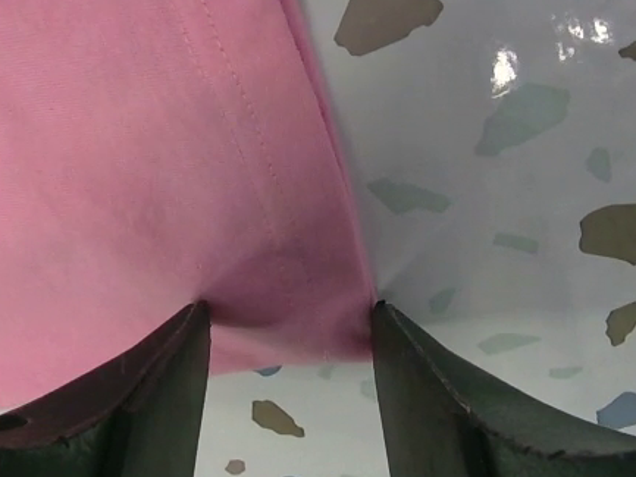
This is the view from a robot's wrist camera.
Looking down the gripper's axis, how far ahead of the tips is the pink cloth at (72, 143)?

2.5 centimeters along the approach axis.

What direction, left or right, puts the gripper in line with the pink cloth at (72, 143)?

Left, I think.

